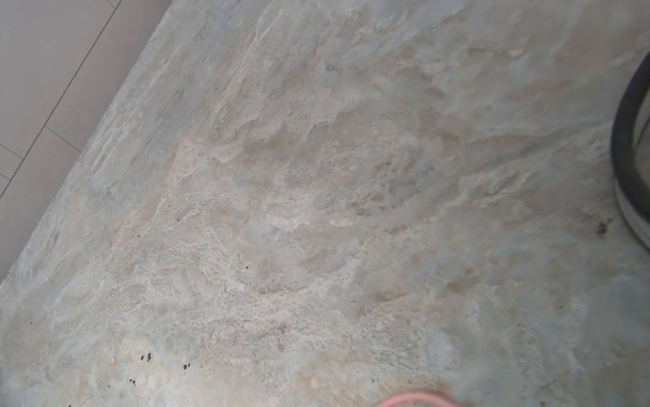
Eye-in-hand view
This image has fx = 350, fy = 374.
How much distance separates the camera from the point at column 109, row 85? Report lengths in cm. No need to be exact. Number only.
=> 57
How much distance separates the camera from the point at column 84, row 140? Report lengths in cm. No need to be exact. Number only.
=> 55
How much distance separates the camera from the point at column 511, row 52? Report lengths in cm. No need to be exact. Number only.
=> 29
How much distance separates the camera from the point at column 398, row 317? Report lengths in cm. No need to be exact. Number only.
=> 22
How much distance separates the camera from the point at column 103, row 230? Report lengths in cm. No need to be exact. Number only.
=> 38
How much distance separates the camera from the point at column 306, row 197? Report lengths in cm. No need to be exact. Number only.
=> 29
